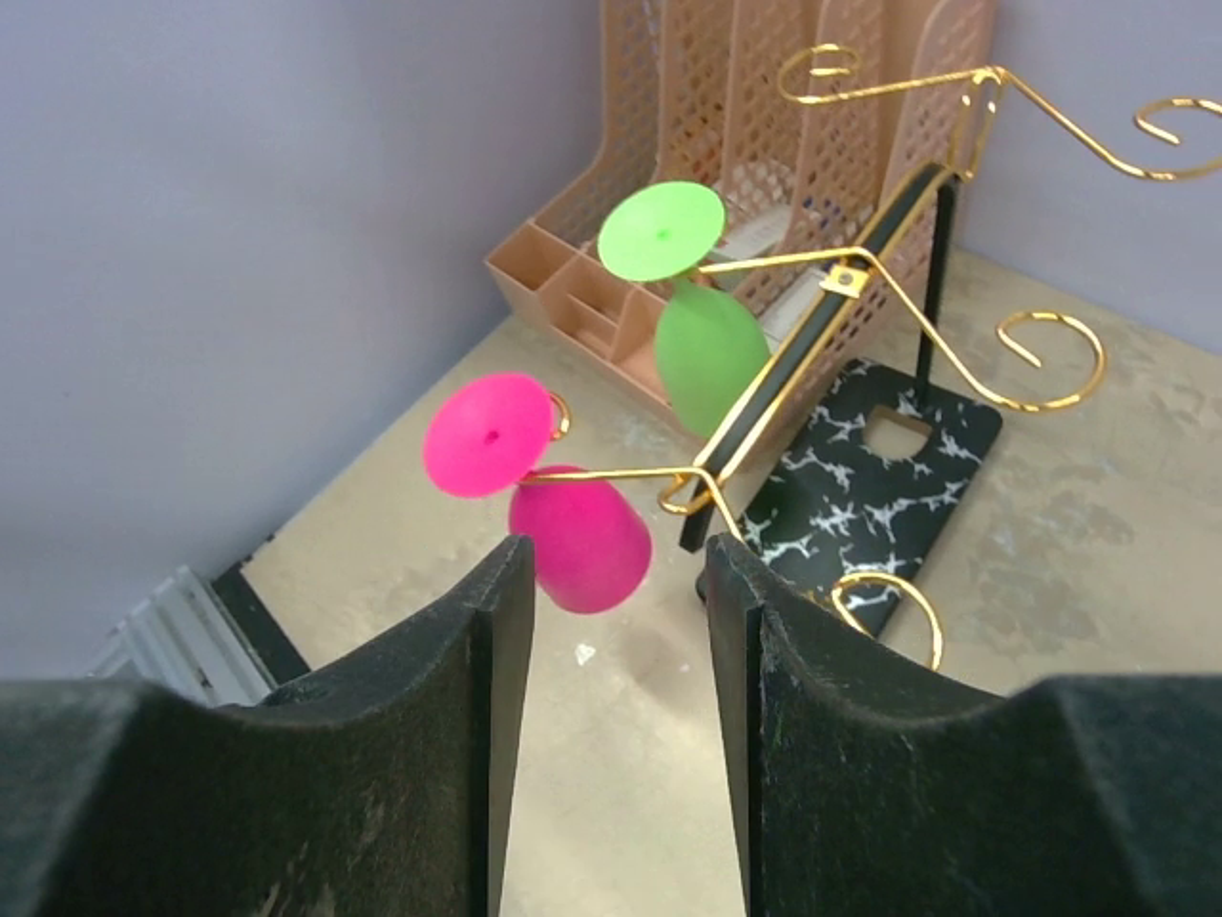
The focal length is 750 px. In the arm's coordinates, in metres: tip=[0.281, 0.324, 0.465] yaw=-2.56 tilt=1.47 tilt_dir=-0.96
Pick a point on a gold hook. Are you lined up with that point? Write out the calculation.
Gold hook: at (995, 75)
Going straight down, the gripper lands at: (786, 830)
Offset right in the image ≈ 0.178 m
Offset up in the image ≈ 0.338 m
Image right, in the arm's axes = (cos(yaw), sin(yaw)) = (cos(-2.56), sin(-2.56)) = (-0.836, -0.549)
Image up, in the arm's axes = (-sin(yaw), cos(yaw)) = (0.549, -0.836)
Move = offset right × image right + offset up × image up = 0.178 × (-0.836, -0.549) + 0.338 × (0.549, -0.836) = (0.037, -0.380) m
Goal = tip + move = (0.281, 0.324) + (0.037, -0.380) = (0.318, -0.056) m
Distance to move = √(0.037² + (-0.380)²) = 0.382 m
Lined up (within 0.02 m)? 0.382 ≥ 0.02, so no
